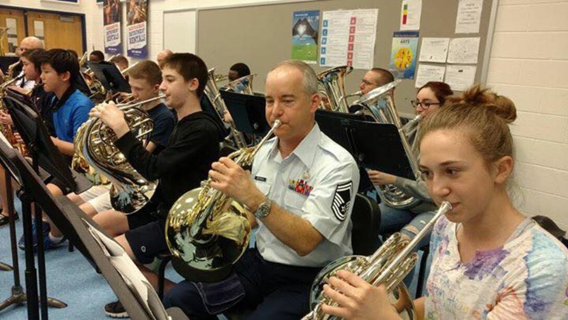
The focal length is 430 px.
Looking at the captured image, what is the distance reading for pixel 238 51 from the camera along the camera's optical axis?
236 inches

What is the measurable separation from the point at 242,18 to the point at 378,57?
228 centimetres

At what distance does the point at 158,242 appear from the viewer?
221cm

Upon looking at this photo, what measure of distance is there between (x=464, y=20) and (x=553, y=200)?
1601 mm

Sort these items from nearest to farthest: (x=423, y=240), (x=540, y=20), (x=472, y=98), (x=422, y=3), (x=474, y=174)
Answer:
(x=474, y=174)
(x=472, y=98)
(x=423, y=240)
(x=540, y=20)
(x=422, y=3)

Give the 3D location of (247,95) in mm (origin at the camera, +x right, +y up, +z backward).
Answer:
(-267, 474, -3141)

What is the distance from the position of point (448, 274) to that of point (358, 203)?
72 cm

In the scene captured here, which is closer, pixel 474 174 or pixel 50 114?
pixel 474 174

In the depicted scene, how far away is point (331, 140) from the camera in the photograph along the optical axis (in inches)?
71.4

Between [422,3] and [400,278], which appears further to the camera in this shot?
[422,3]

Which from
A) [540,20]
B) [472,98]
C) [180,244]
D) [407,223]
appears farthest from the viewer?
[540,20]

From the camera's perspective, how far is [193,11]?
6.60m

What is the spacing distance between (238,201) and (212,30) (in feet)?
17.4

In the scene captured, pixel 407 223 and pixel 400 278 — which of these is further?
pixel 407 223

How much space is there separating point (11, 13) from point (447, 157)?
10445mm

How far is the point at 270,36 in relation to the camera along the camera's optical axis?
5426 mm

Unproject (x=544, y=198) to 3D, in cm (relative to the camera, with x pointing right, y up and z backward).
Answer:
(204, -31, -335)

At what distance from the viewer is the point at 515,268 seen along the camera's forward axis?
1.00 meters

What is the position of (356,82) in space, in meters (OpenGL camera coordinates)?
(0.78, 0.82, -4.55)

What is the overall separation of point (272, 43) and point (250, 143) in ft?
5.73

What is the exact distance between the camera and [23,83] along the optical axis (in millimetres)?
4645

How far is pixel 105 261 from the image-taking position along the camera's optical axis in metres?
0.88

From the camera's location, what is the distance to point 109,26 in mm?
8773
